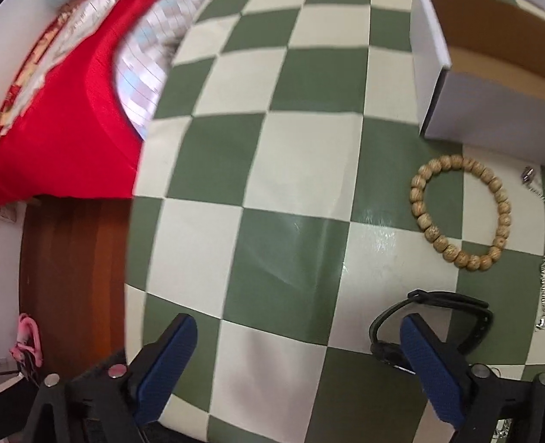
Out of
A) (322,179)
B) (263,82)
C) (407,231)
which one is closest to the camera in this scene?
(407,231)

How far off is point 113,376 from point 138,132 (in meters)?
0.337

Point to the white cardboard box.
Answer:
(511,120)

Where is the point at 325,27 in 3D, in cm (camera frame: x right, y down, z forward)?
(4.5, -18.8, 20.1)

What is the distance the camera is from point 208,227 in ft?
0.615

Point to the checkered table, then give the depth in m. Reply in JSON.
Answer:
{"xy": [296, 90], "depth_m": 0.192}

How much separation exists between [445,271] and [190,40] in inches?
13.67

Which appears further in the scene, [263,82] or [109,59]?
[109,59]

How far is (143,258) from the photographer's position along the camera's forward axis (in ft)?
0.662

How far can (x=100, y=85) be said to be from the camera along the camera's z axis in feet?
0.835

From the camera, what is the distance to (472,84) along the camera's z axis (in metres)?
0.090

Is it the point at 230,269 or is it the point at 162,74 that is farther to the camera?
the point at 162,74

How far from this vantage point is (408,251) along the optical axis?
0.143 meters

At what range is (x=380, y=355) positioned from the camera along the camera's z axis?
124 mm

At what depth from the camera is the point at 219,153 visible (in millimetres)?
199

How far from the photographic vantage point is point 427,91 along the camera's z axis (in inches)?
4.85

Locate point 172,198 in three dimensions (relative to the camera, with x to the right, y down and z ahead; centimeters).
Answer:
(-8.1, -1.9, 20.4)

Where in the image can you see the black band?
(434, 323)

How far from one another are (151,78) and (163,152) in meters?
0.136

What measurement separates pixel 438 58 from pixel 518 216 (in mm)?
119
